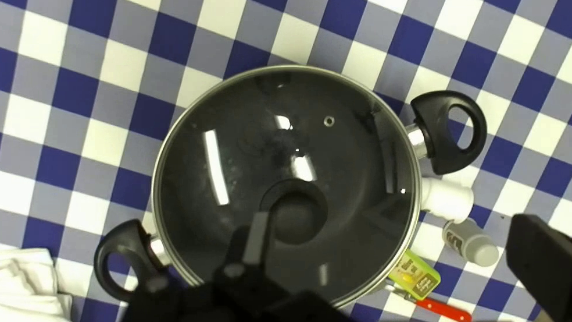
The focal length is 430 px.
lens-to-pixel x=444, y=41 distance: 0.468 m.
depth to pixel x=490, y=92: 0.483 m.
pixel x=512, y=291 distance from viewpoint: 0.549 m.
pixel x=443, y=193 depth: 0.470 m.
